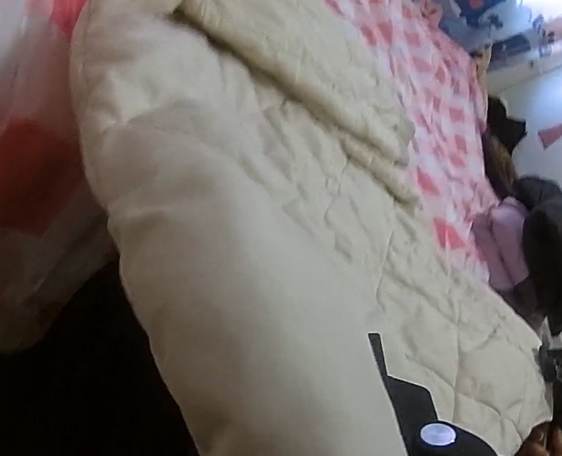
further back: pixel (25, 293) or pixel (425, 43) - Pixel (425, 43).
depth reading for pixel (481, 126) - 1.309 m.
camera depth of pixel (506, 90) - 1.871 m.
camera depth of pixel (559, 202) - 0.911 m.
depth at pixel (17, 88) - 0.159 m.
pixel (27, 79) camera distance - 0.163 m.
